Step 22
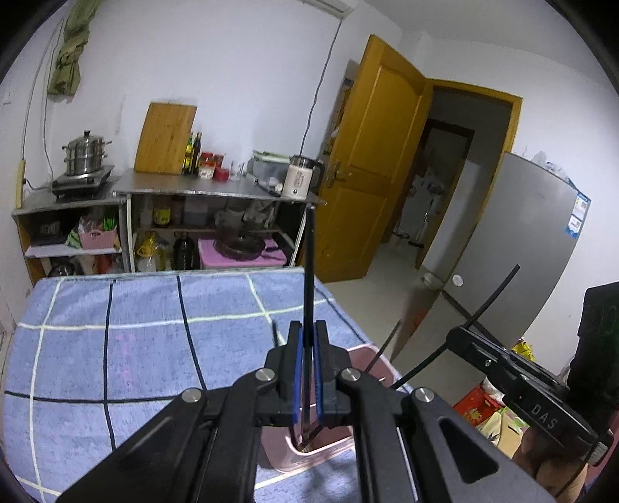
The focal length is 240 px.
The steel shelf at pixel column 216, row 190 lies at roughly 110 cm from the camera.
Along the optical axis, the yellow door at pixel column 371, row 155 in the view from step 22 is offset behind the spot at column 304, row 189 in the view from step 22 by 20 cm.
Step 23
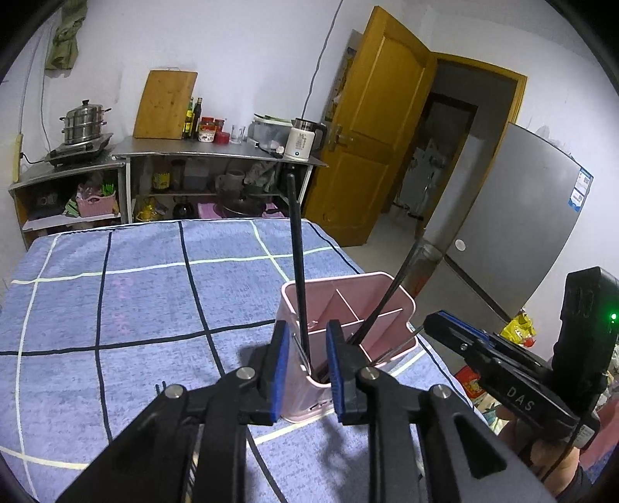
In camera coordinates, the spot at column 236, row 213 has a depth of 129 cm.
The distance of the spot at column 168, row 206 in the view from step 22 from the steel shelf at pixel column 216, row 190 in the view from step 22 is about 41 cm.
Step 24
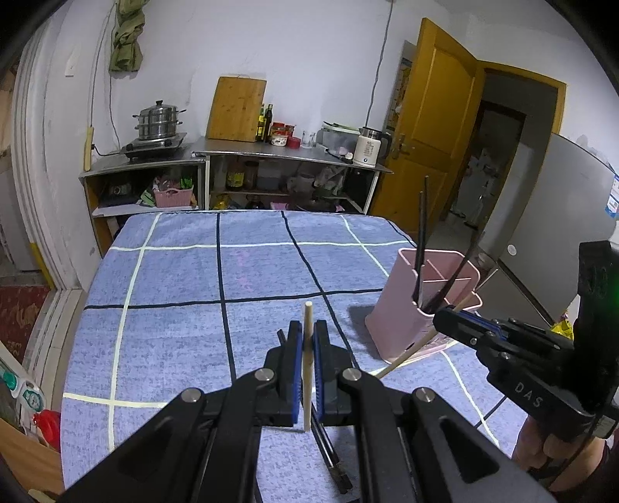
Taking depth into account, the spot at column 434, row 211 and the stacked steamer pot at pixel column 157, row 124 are 217 cm apart.
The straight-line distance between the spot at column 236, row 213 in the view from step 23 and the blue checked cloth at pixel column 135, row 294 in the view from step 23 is 106 cm.
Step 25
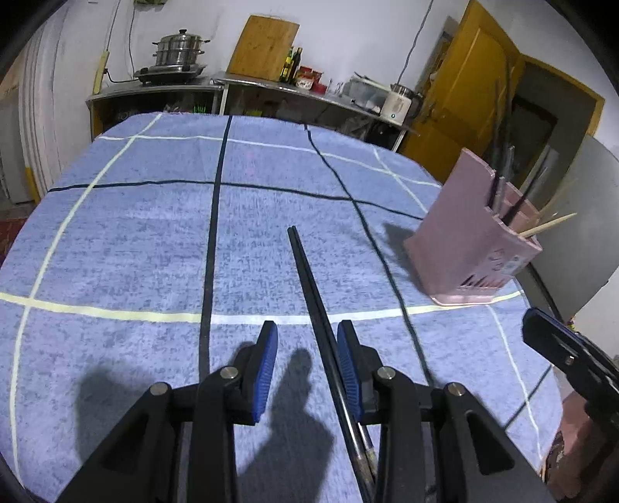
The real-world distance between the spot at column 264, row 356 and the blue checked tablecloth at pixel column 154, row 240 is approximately 14 cm.
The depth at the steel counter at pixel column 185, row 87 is 72 cm.
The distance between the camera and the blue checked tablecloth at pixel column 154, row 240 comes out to 17 cm.
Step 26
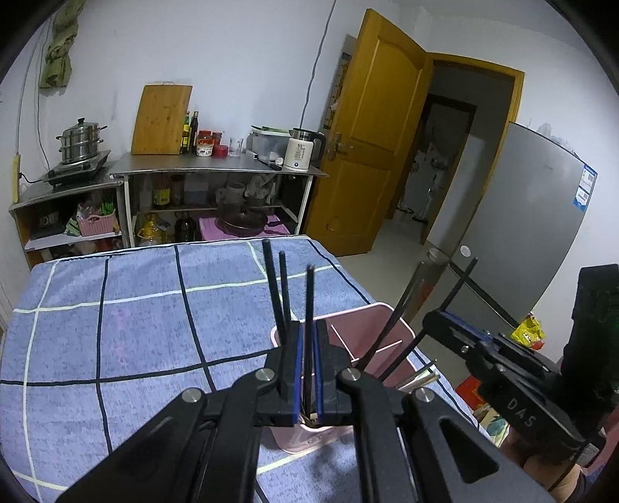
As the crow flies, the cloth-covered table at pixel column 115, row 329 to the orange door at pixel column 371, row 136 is 169 cm.
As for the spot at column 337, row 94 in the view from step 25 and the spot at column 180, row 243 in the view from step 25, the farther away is the spot at column 337, row 94 in the view from step 25.
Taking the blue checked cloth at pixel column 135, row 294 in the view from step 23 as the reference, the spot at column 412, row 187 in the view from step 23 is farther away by 312 cm.
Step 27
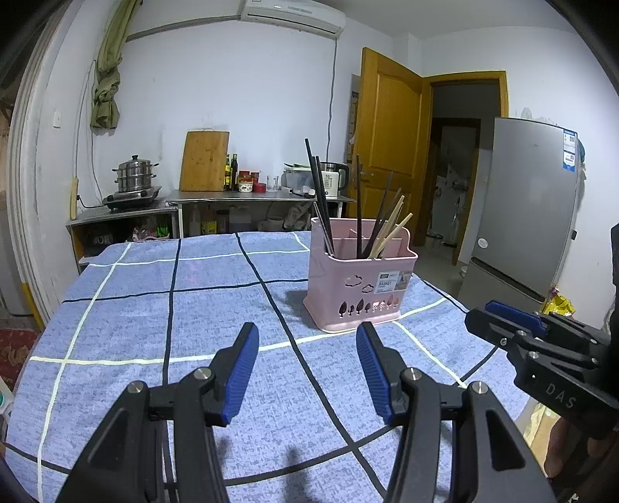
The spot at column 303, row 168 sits 153 cm from the camera.
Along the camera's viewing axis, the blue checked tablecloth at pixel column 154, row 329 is 27 cm out.
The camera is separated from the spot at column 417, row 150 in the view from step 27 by 171 cm.
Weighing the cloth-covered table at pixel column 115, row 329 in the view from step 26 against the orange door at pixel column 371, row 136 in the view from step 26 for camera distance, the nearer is the cloth-covered table.
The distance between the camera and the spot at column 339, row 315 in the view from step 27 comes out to 32 cm.
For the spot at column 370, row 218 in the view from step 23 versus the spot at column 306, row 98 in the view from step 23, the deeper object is the spot at column 370, row 218 in the view from step 23.
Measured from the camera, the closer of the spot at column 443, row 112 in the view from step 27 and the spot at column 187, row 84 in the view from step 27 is the spot at column 187, row 84 in the view from step 27.
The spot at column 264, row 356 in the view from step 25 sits 9 cm from the camera.
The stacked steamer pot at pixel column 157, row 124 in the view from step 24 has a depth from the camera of 90 cm.
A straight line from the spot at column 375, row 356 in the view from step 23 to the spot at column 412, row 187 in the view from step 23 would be 378 cm long.
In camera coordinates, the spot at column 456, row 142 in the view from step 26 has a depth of 242 cm.
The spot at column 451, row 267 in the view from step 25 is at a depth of 20 cm.
